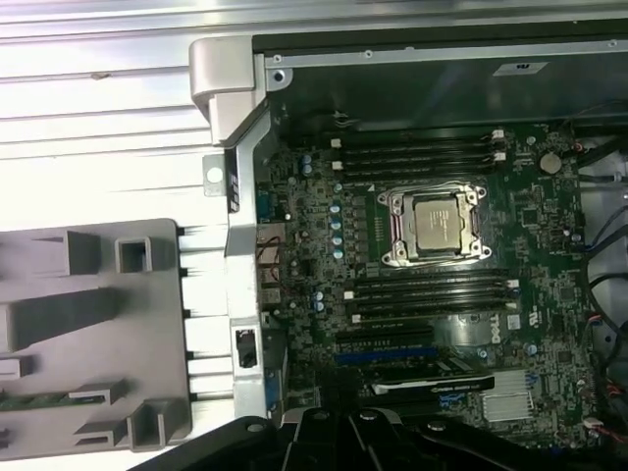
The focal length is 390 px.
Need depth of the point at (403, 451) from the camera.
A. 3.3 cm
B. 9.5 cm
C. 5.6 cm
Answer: B
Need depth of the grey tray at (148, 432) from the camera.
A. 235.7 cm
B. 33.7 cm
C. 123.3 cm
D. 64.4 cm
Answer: B
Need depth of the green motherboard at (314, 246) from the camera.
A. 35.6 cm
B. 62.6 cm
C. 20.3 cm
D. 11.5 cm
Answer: A
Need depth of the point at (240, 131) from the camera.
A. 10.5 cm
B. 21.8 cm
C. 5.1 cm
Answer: B
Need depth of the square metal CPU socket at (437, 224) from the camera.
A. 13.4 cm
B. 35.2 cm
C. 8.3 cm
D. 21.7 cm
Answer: B
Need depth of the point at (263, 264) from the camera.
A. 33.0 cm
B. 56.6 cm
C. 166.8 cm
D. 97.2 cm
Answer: A
